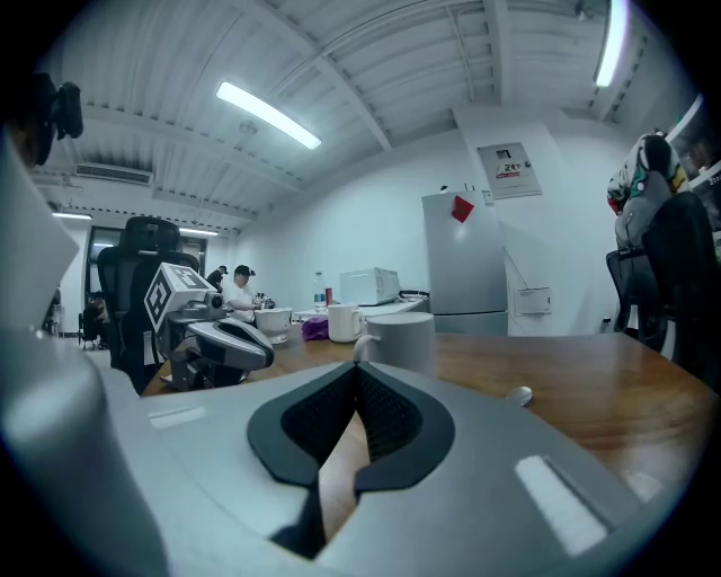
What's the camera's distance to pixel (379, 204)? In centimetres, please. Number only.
184.4
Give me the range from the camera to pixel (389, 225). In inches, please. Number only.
69.9
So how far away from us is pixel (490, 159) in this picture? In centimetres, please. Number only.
104.9
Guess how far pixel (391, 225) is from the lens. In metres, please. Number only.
1.761
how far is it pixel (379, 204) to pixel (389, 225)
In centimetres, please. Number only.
30.9
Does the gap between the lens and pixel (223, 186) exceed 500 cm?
nope
